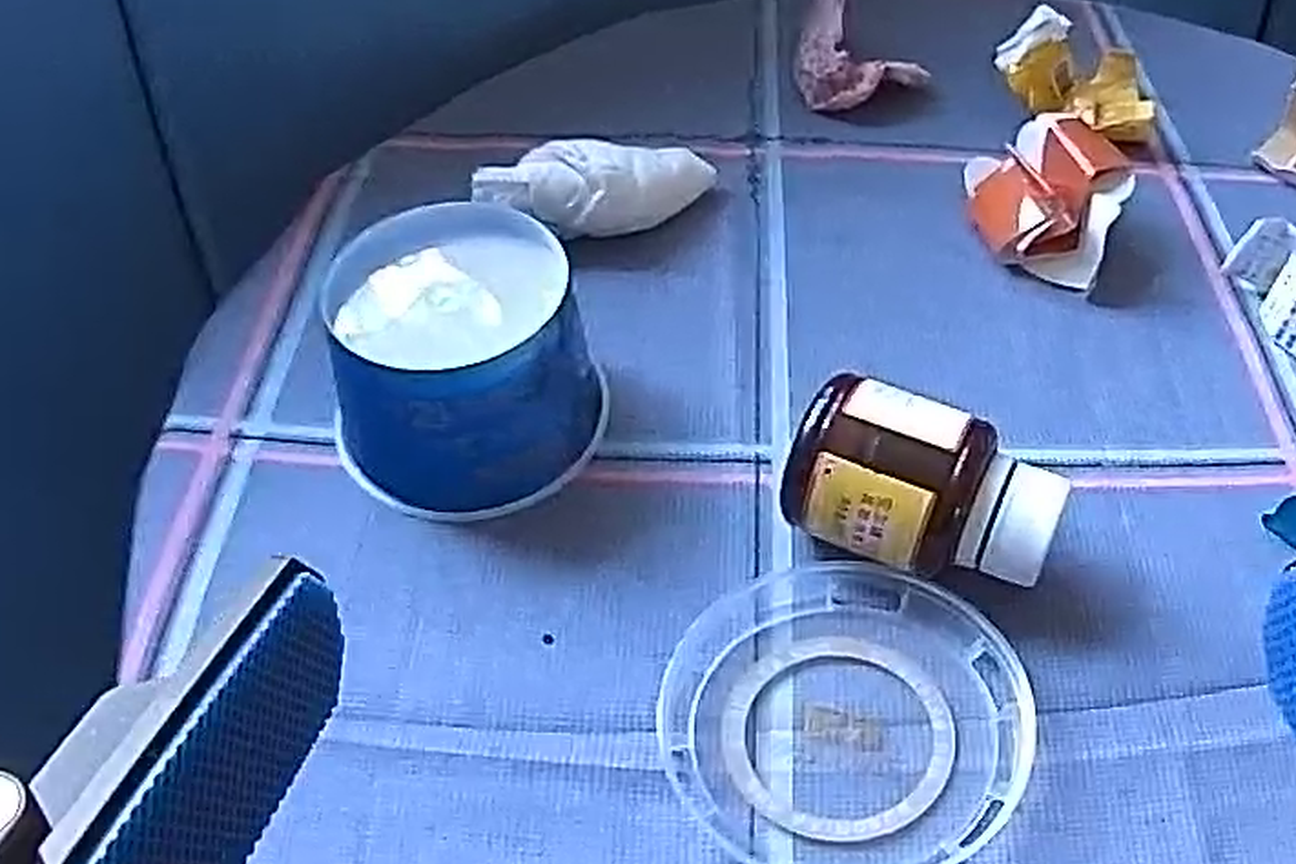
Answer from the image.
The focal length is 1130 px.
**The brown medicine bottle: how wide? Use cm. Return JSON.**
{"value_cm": 4.3}

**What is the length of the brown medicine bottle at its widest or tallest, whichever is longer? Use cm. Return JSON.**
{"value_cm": 7.0}

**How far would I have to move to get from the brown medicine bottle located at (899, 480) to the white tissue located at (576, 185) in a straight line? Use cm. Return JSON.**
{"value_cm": 16.6}

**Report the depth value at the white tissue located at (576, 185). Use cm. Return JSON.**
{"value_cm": 37.7}

